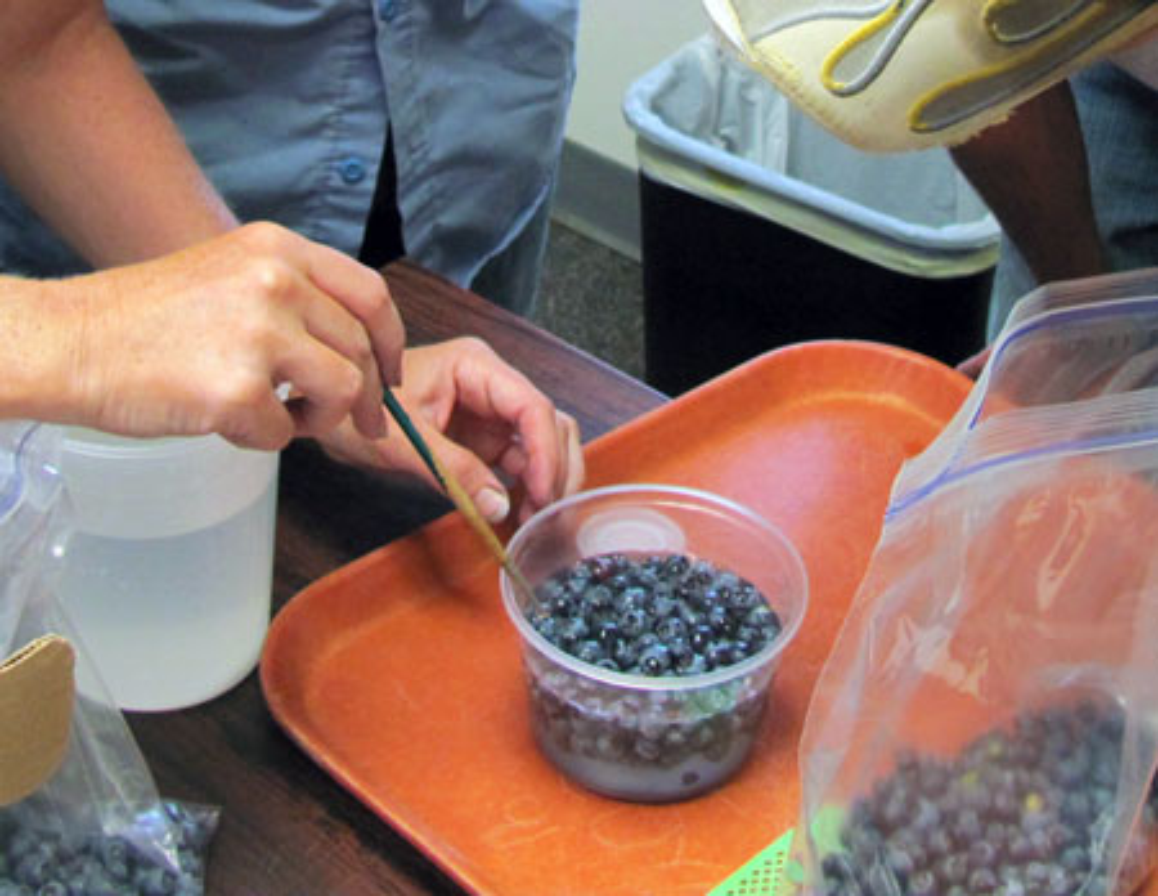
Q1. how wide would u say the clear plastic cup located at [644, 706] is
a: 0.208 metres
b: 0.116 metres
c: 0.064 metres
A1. b

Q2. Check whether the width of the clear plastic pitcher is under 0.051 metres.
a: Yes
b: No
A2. b

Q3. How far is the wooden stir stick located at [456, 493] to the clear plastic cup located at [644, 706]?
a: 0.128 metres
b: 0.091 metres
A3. a

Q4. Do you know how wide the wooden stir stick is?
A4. 0.006 metres.

